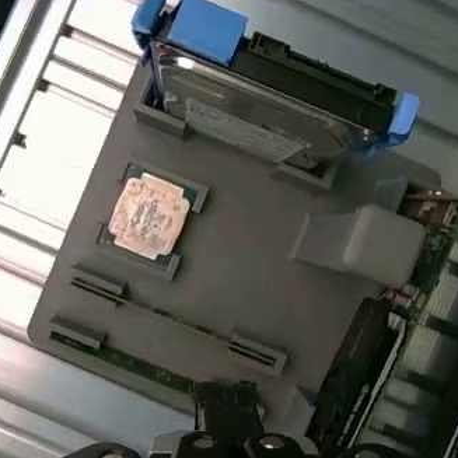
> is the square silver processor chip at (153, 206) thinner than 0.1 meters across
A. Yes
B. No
A
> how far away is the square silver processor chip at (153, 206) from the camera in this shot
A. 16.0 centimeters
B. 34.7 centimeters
B
